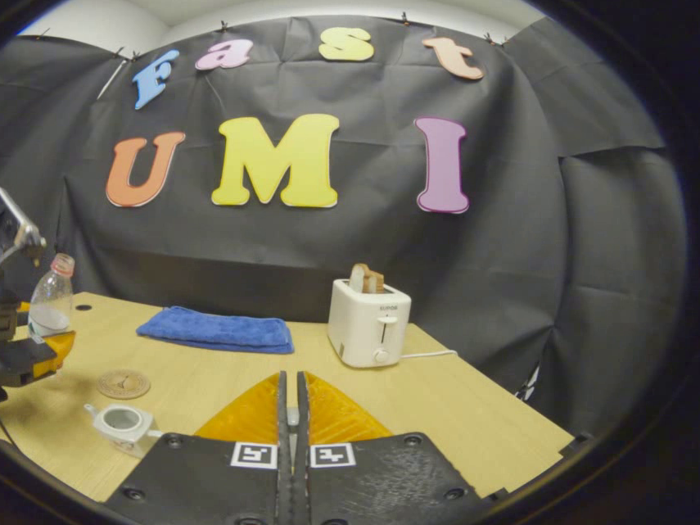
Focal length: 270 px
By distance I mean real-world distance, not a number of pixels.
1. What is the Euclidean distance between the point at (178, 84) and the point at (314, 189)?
Roughly 0.822 m
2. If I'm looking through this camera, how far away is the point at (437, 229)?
Roughly 0.645 m
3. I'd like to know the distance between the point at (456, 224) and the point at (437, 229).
Roughly 0.054 m
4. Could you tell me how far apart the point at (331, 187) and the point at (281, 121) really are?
Roughly 0.289 m
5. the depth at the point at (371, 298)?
Roughly 0.457 m
